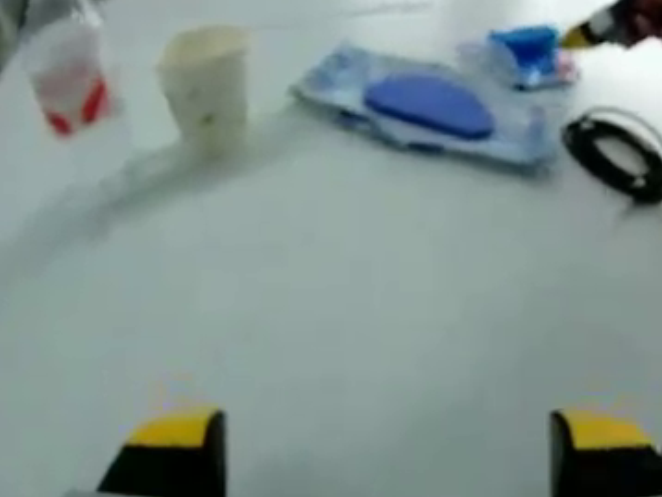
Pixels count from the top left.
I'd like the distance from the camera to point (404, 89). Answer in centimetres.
Roughly 30.6 centimetres.
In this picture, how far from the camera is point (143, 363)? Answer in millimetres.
Roughly 172 millimetres.
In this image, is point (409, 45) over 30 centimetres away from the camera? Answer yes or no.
Yes.
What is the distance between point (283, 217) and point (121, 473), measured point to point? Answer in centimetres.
Roughly 17.5 centimetres.
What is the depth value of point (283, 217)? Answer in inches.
Roughly 9.1 inches.
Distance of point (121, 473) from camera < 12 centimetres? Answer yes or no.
Yes.
